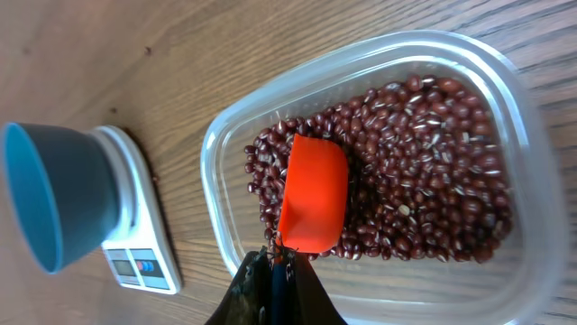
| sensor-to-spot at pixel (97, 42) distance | 381 millimetres |
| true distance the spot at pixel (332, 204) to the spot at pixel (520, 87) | 106 millimetres |
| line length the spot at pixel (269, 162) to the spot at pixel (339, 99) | 60 millimetres |
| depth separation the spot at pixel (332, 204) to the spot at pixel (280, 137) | 35 millimetres |
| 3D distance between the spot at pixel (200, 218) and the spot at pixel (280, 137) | 174 millimetres |
